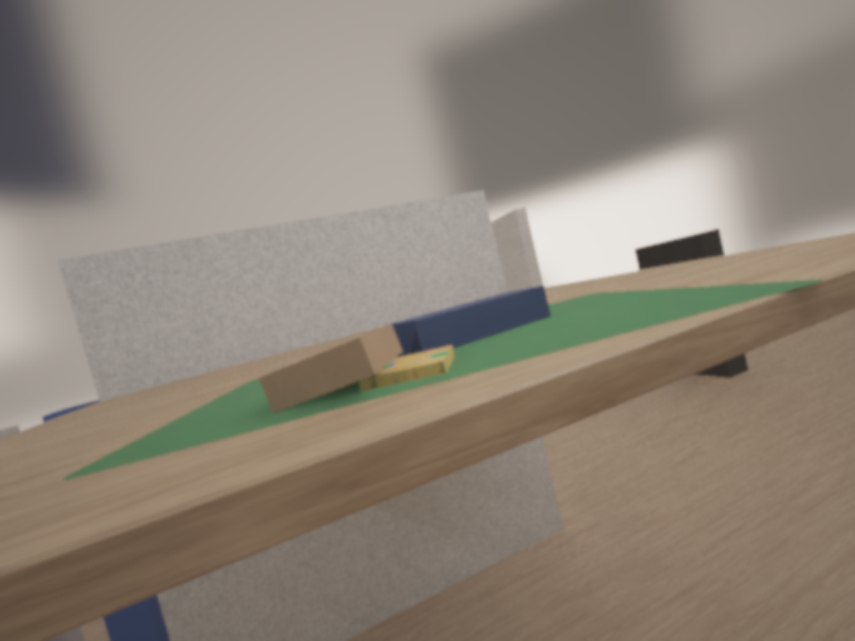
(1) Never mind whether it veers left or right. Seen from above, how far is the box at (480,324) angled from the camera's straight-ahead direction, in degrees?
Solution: 62 deg
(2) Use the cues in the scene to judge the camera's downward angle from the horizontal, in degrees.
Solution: 3 deg
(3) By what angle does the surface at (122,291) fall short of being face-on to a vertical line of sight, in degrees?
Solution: 90 deg
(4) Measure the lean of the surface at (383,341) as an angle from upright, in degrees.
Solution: 8 deg
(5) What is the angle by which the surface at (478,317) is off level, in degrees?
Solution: 90 deg
